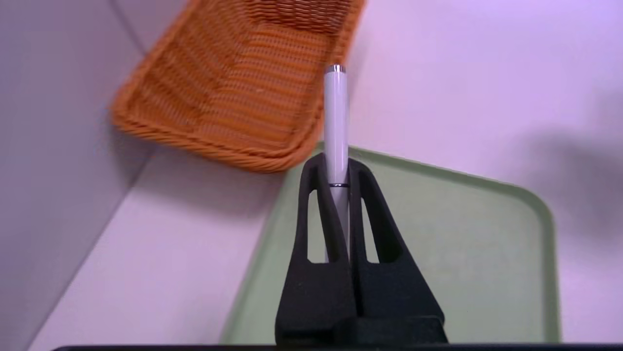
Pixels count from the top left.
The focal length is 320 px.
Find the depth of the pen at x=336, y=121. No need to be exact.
10 cm.

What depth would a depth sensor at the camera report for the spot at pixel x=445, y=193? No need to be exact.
33 cm.

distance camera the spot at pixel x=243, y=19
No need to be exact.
43 cm.

